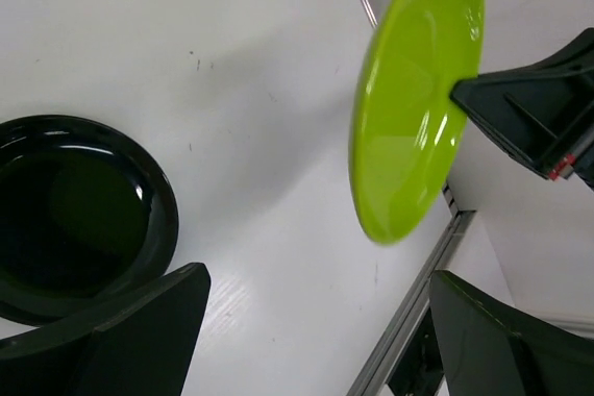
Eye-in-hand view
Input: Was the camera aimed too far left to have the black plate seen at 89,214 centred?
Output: No.
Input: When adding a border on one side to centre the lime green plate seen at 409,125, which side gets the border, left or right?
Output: Right.
